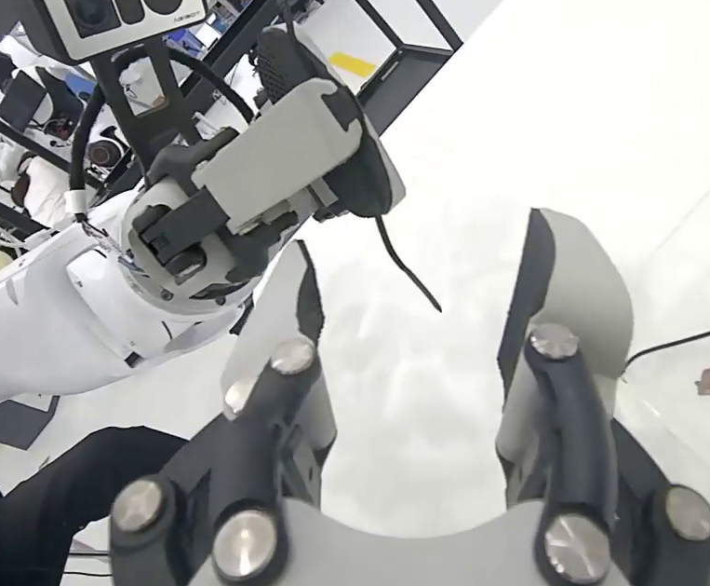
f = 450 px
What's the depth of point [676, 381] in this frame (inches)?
7.2 inches
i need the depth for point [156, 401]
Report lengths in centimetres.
206.3 centimetres
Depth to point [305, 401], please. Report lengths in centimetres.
8.9 centimetres
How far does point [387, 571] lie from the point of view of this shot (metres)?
0.065 metres
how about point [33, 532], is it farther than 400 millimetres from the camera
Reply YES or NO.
YES
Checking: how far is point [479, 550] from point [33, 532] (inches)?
44.3 inches
